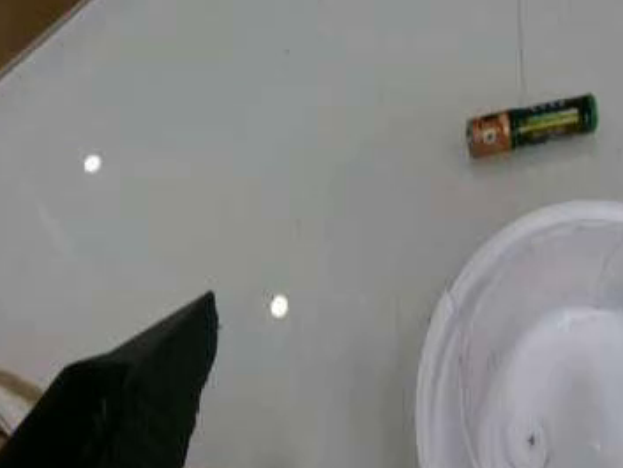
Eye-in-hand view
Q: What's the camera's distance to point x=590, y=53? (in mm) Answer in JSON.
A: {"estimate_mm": 190}
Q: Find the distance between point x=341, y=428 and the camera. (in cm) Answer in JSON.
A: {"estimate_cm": 14.4}
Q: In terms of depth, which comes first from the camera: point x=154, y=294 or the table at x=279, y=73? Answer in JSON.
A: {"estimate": "point x=154, y=294"}
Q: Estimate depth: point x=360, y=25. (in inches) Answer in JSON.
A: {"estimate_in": 8.5}
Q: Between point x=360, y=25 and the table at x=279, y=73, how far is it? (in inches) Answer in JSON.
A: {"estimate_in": 1.3}
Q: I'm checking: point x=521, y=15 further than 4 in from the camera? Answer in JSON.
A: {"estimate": true}
